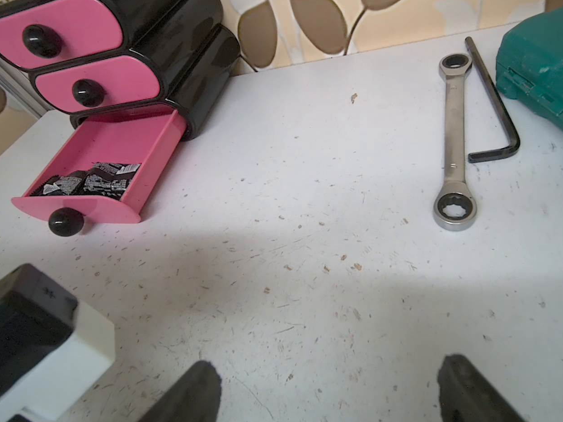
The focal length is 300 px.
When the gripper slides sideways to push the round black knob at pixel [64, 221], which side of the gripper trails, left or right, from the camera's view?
right
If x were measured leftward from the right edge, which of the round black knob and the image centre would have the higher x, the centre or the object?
the object
